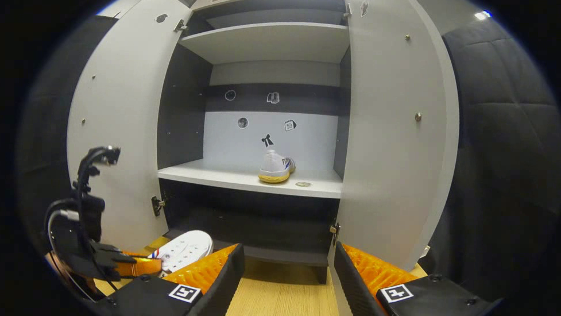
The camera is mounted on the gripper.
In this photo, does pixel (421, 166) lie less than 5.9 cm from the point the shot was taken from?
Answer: No
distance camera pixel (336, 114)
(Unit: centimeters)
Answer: About 57.9 cm
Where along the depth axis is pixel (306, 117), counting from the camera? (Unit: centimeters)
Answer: About 59.3 cm
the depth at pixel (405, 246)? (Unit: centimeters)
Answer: About 10.8 cm
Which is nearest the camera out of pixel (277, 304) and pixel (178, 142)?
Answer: Pixel (277, 304)
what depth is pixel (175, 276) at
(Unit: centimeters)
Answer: About 7.5 cm
